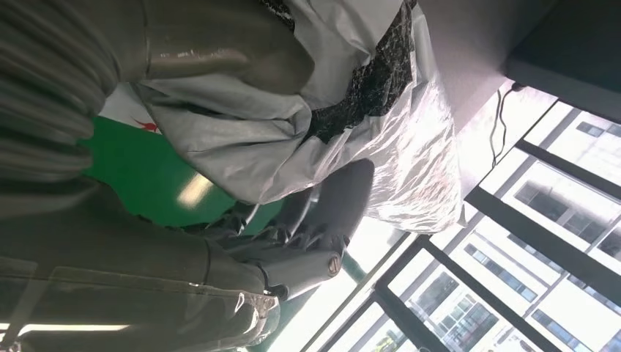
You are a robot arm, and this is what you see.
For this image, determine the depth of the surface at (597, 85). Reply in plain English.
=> The range from the camera to the surface at (597, 85) is 305 millimeters.
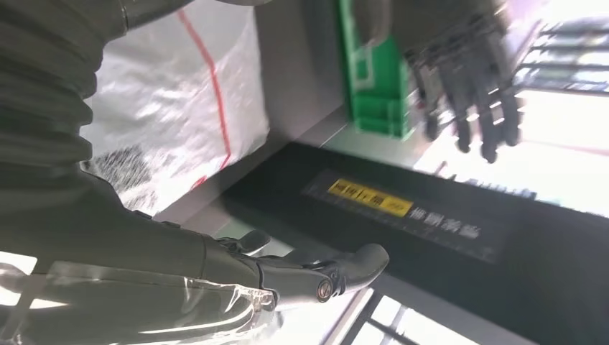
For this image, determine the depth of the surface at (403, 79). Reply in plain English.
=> The range from the camera to the surface at (403, 79) is 561 millimeters.
